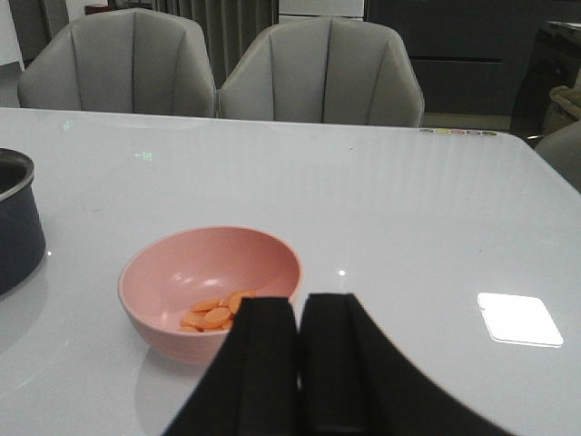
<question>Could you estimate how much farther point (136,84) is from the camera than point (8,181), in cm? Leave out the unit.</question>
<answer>65.5</answer>
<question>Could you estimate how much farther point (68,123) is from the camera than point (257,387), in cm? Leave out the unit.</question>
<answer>74.3</answer>
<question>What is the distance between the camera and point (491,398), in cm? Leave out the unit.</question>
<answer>30.2</answer>
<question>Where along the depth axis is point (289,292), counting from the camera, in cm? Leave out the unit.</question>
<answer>34.4</answer>
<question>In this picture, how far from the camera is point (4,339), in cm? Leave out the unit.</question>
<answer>34.5</answer>
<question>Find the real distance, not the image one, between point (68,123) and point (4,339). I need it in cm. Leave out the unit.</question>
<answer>57.8</answer>
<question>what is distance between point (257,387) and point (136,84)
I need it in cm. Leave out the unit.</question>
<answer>115.3</answer>
